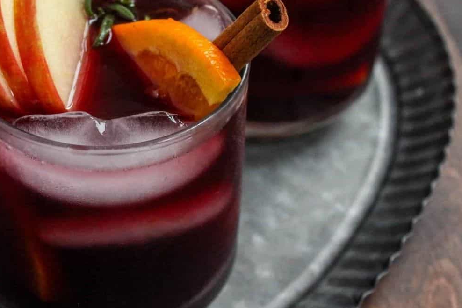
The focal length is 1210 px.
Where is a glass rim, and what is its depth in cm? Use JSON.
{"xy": [111, 149], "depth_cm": 33.5}
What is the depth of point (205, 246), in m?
0.376
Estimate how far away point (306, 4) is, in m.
0.429
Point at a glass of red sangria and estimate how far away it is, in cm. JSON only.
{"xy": [109, 189], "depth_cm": 34.5}
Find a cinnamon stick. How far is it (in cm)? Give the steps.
Position in the image: (253, 30)
Endpoints: (227, 57), (281, 2)
Apparent size = √((281 − 227)² + (57 − 2)²) = 77 px
Physical size ≈ 2.2 cm
Depth = focal length × physical size ÷ apparent size = 1210 × 2.2 ÷ 77 = 34.6 cm
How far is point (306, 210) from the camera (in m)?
0.448
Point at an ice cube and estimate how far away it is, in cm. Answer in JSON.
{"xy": [104, 166], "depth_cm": 34.1}
